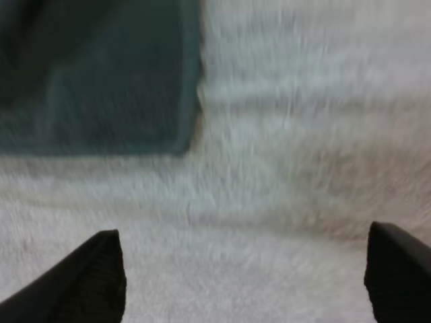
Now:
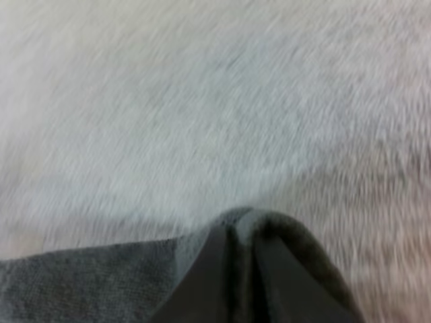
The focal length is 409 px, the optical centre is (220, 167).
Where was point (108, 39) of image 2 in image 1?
out of view
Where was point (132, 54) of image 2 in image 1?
out of view
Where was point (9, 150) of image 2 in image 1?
out of view
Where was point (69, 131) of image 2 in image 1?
out of view
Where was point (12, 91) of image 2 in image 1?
out of view
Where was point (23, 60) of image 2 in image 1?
out of view
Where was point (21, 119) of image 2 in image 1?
out of view
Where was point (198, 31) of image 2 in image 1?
out of view
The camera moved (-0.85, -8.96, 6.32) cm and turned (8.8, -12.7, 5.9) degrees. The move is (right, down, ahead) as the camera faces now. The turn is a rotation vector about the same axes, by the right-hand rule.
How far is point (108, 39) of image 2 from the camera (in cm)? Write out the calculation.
Match in image 1: out of view, so can't triangulate
Depth: about 29.0 cm
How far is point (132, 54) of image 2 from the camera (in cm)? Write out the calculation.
Match in image 1: out of view, so can't triangulate
Depth: about 27.4 cm
